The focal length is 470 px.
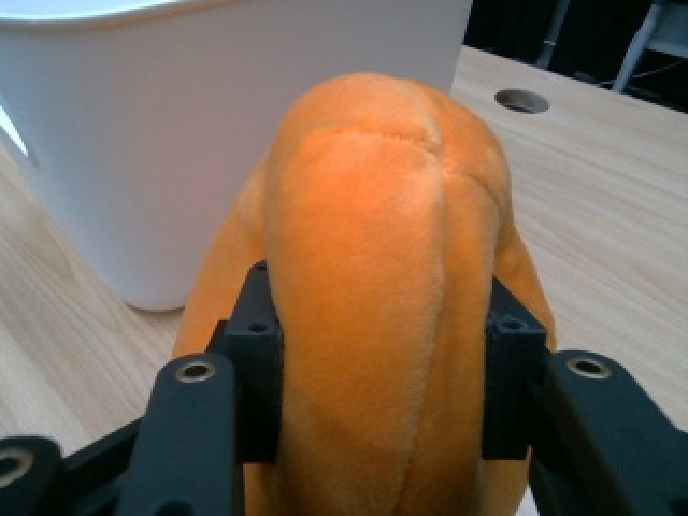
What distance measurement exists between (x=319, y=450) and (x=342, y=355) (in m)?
0.015

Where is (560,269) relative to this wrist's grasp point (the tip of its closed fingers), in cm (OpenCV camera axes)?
(12.3, -0.2, 16.9)

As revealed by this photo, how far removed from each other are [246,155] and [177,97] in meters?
0.042

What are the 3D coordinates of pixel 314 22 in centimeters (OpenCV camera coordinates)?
(-1.1, -9.2, 18.2)

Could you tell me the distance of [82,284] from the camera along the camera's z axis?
252 mm

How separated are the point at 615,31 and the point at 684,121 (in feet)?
5.813

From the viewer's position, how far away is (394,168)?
0.072m

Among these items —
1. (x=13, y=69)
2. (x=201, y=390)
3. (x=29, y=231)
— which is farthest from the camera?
(x=29, y=231)

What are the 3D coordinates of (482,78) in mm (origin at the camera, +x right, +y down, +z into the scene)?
(138, -180, 471)

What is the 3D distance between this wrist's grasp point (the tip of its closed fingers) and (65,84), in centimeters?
11.4

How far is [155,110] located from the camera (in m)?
0.159

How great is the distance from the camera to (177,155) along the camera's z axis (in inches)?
6.86

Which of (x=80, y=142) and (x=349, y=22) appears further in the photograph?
(x=349, y=22)

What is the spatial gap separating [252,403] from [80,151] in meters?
0.131

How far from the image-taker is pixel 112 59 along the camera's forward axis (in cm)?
14.0

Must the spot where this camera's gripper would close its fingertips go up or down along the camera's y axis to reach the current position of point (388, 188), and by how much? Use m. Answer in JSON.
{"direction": "up", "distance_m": 0.019}

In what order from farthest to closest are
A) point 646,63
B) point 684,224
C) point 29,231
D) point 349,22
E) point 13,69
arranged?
1. point 646,63
2. point 684,224
3. point 29,231
4. point 349,22
5. point 13,69

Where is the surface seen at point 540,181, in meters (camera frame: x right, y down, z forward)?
(0.143, -0.056, 0.346)

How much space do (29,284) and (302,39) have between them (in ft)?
0.653

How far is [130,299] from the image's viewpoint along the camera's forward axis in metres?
0.224

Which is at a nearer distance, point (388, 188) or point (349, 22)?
point (388, 188)

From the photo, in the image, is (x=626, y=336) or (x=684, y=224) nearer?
(x=626, y=336)

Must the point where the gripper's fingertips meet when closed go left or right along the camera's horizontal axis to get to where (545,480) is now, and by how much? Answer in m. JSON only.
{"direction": "right", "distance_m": 0.025}

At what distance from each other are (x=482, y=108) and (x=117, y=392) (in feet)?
1.217

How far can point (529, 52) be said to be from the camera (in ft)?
7.055

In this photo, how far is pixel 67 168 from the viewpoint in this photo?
0.167 m

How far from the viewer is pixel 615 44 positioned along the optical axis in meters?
1.866
